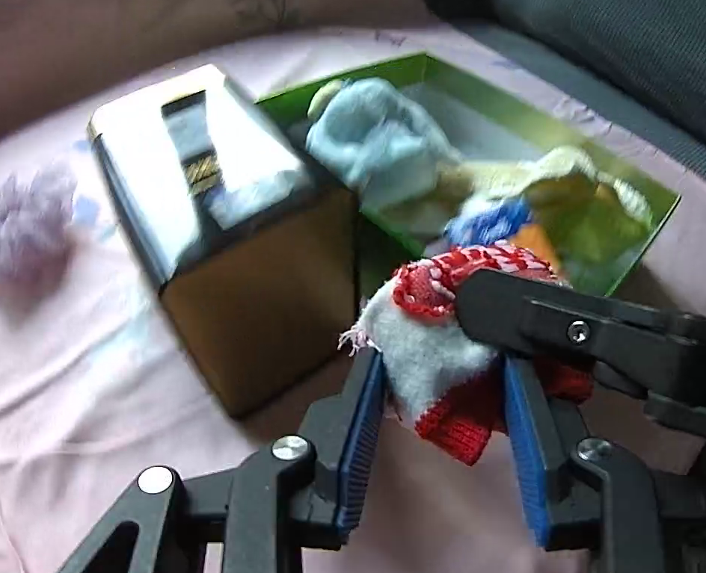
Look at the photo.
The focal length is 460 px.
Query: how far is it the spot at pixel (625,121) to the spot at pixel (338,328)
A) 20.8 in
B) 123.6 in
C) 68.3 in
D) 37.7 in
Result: A)
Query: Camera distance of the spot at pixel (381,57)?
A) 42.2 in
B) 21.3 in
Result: B)
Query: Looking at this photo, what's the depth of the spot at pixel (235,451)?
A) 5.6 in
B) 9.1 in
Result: B)
